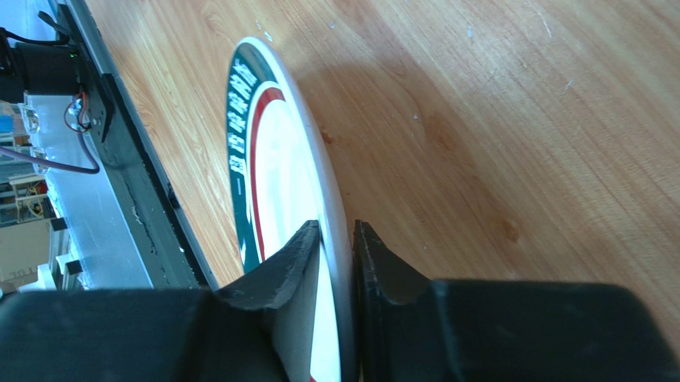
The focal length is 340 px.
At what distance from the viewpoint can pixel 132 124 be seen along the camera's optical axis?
41.3cm

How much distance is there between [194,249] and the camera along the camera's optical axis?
0.37m

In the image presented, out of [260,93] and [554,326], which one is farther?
[260,93]

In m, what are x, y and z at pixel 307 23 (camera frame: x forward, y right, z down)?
(0.191, -0.016, -0.094)

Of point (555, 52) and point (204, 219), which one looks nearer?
point (555, 52)

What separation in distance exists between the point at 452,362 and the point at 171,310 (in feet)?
0.09

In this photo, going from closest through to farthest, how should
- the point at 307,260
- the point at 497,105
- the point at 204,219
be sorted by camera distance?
the point at 307,260, the point at 497,105, the point at 204,219

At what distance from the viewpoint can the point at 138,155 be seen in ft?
1.31

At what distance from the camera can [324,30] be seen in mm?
184

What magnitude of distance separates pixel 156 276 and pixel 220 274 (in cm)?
15.9

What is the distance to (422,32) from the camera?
0.15m

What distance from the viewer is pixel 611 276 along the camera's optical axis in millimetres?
119

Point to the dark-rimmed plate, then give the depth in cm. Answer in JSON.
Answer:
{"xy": [271, 159], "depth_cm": 20.7}

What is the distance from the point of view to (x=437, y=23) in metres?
0.14

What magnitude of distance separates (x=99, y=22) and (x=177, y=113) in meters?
0.21

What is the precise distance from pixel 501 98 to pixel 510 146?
19 mm

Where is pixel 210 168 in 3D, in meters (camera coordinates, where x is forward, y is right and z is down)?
(0.296, -0.109, -0.018)

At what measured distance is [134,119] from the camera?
409 millimetres
